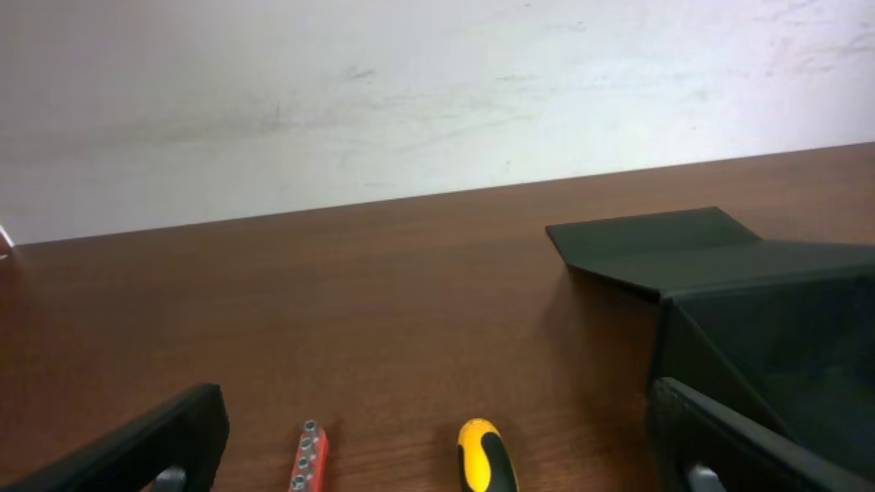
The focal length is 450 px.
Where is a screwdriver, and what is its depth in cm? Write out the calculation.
Pixel: (484, 458)
Endpoints: (460, 458), (507, 454)
Span in pixels = sqrt((507 - 460)^2 + (458 - 454)^2) = 47 px
Real span ≈ 2.6 cm
Depth = focal length * real span / span in pixels = 450 * 2.6 / 47 = 24.9 cm
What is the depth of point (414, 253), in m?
0.503
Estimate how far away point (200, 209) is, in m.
0.626
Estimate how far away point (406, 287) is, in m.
0.444
